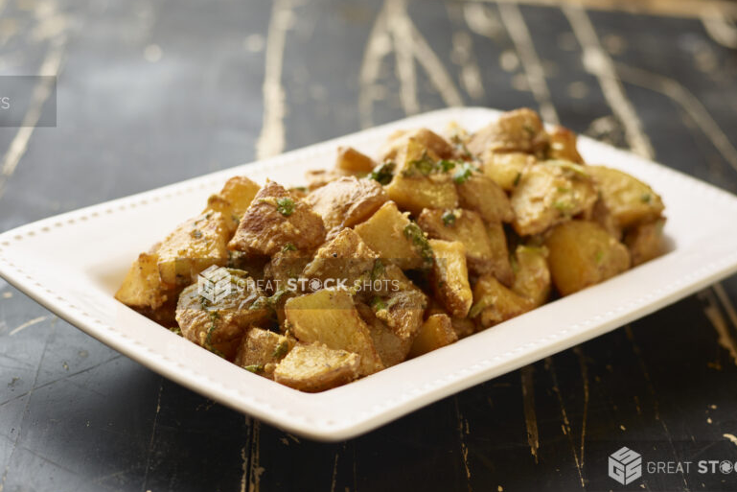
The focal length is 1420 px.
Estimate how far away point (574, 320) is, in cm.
57.3
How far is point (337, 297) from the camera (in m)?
0.546
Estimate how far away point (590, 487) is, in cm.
55.6
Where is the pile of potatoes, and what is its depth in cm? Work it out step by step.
Location: (395, 250)
Endpoints: (117, 298), (656, 195)
Apparent size = √((656 − 117)² + (298 − 195)²) = 549 px
Real size ≈ 22.3 cm
Depth = focal length × real size ÷ apparent size = 1420 × 22.3 ÷ 549 = 57.7 cm
